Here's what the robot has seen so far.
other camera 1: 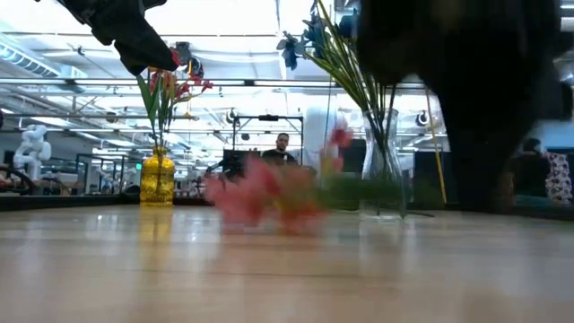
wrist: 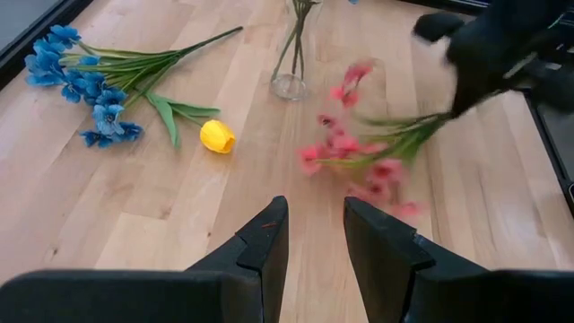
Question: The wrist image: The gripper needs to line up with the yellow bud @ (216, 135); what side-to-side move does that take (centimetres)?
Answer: 9.2 centimetres to the left.

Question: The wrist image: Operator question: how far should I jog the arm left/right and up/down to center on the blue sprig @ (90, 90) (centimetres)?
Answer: That's 23.9 centimetres to the left and 2.3 centimetres up.

